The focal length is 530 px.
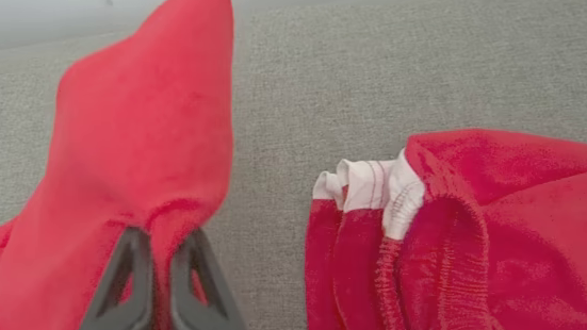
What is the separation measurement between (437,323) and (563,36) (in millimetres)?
207

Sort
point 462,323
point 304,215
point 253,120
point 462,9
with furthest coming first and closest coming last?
point 462,9 → point 253,120 → point 304,215 → point 462,323

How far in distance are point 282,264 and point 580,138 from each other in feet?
0.526

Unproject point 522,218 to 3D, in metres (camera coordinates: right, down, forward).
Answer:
(0.088, 0.021, 0.227)

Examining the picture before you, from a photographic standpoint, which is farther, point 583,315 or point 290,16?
point 290,16

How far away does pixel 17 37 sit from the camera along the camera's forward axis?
50.1 centimetres

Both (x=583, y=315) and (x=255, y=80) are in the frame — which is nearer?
(x=583, y=315)

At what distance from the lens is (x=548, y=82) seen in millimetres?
313

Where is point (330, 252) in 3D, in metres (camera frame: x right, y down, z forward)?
(0.016, 0.040, 0.246)

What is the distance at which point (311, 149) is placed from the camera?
0.940 ft

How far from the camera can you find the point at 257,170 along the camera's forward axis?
11.06 inches

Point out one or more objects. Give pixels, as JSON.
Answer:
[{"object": "garment", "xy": [139, 121]}]

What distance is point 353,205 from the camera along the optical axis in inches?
9.71

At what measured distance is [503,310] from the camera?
21.8 centimetres

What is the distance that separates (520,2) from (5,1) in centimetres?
42.2

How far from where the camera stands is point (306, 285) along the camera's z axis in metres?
0.244

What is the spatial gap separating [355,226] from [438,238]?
0.119 feet

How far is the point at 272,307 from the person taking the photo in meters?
0.244
